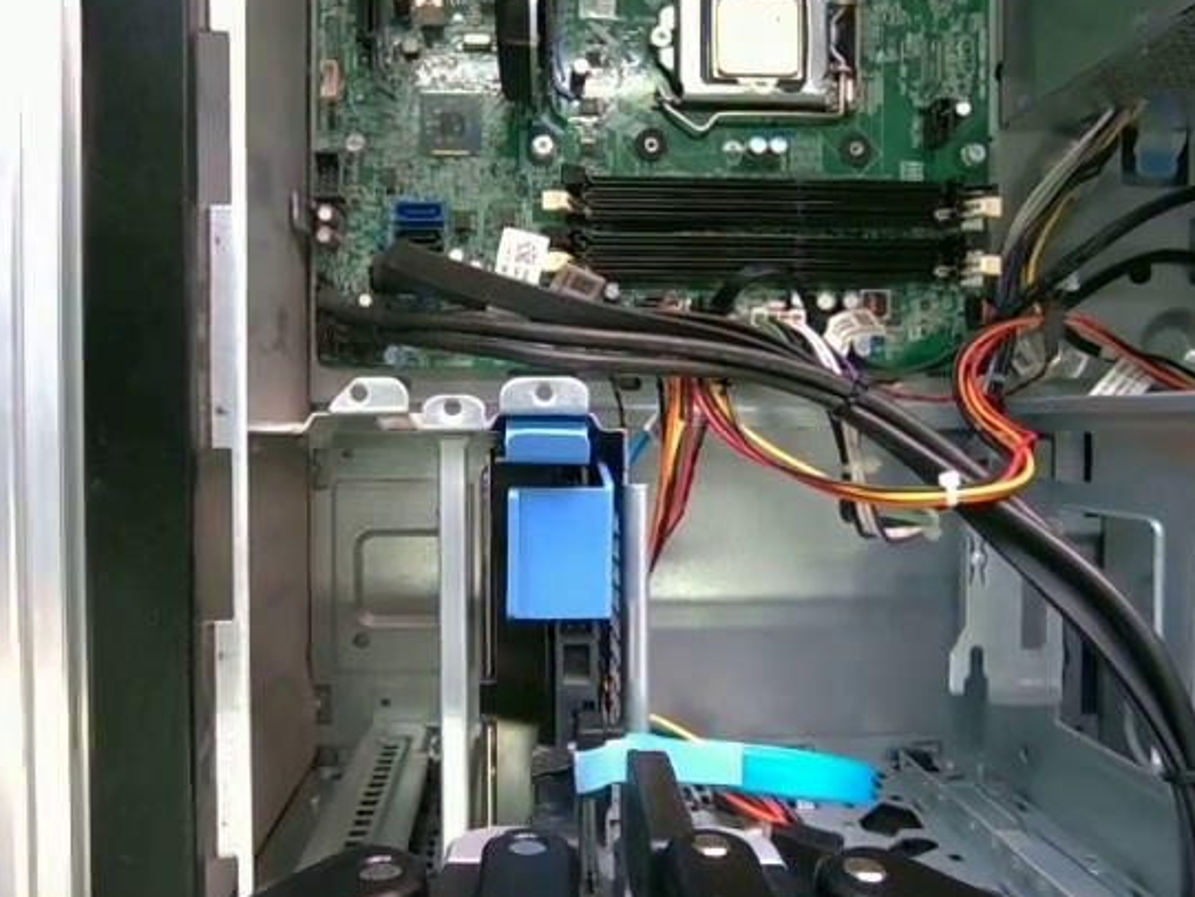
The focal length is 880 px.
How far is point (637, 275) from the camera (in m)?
0.308
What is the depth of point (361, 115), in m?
0.309
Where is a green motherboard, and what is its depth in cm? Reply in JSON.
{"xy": [414, 120], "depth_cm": 31.0}
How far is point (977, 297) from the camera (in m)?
0.312
